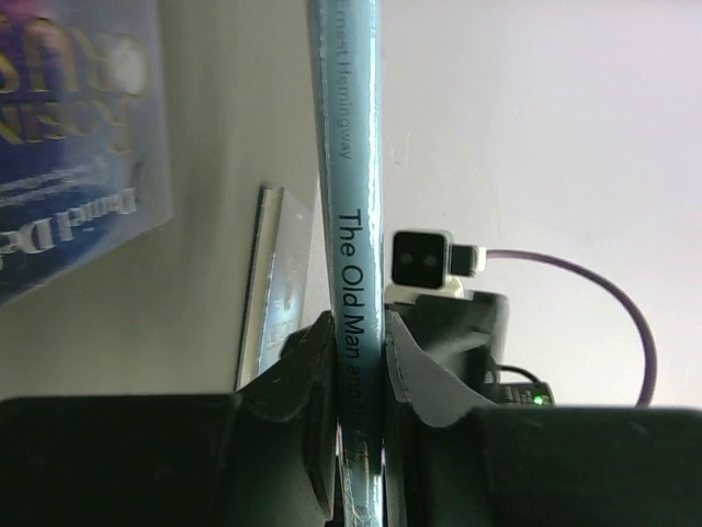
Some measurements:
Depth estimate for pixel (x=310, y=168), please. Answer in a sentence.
The camera sees pixel (x=310, y=168) at a depth of 61.8 cm.
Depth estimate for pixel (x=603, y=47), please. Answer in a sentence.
The camera sees pixel (x=603, y=47) at a depth of 70.9 cm.
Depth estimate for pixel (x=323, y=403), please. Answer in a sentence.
The camera sees pixel (x=323, y=403) at a depth of 7.8 cm.
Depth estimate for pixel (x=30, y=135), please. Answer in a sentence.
The camera sees pixel (x=30, y=135) at a depth of 12.9 cm.
